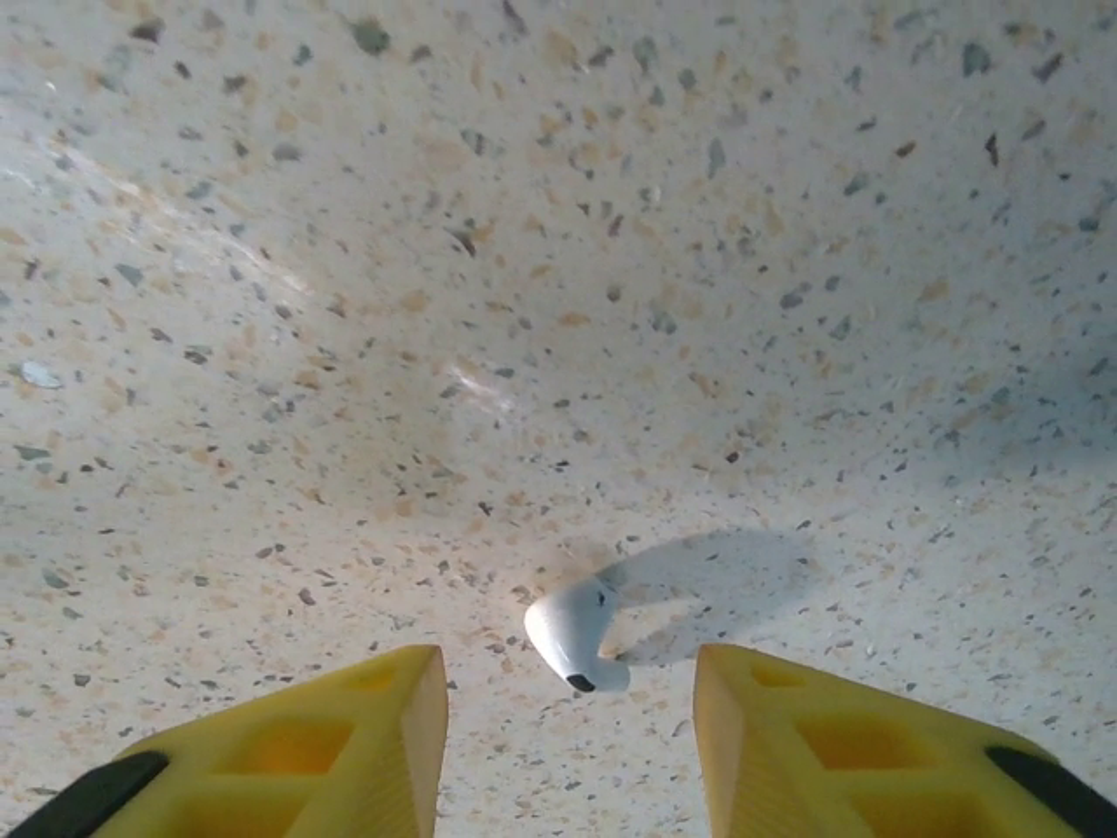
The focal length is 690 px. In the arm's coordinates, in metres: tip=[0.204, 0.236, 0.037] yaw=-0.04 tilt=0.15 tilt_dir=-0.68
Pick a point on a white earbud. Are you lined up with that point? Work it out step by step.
White earbud: pixel (568, 620)
Going straight down, the gripper lands at: (550, 545)
Offset right in the picture ≈ 0.003 m
Offset up in the picture ≈ -0.013 m
Picture right, in the arm's axes = (cos(yaw), sin(yaw)) = (cos(-0.04), sin(-0.04)) = (0.999, -0.040)
Picture up, in the arm's axes = (-sin(yaw), cos(yaw)) = (0.040, 0.999)
Move = offset right × picture right + offset up × picture up = 0.003 × (0.999, -0.040) + (-0.013) × (0.040, 0.999) = (0.002, -0.013) m
Target = tip + move = (0.204, 0.236) + (0.002, -0.013) = (0.206, 0.223) m
Distance to move = √(0.002² + (-0.013)²) = 0.013 m
Lined up (within 0.02 m)? 0.013 < 0.02, so yes
